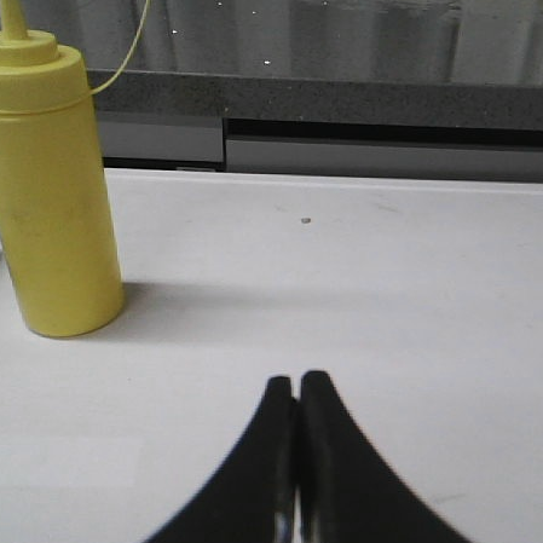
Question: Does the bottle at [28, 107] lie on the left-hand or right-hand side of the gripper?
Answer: Going by the photo, left.

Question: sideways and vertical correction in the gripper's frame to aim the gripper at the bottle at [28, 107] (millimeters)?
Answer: Move the gripper 134mm left and 37mm up.

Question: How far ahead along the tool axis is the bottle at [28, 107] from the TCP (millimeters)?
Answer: 197mm along the approach axis.

